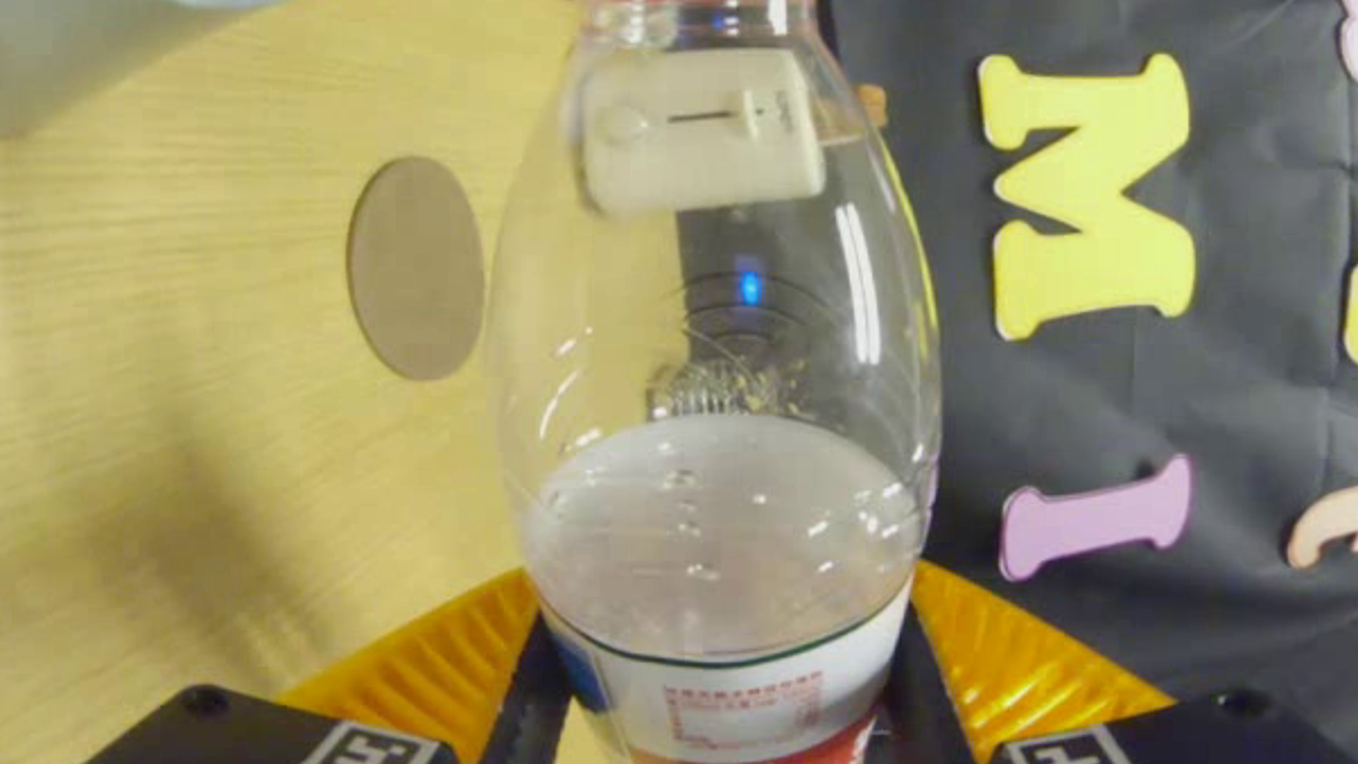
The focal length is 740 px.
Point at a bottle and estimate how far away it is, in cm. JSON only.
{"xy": [717, 392], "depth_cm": 8.7}
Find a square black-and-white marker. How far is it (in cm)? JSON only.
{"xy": [367, 758], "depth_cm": 6.3}
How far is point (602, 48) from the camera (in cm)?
8.9
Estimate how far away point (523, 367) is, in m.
0.092
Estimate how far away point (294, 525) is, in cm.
22.1
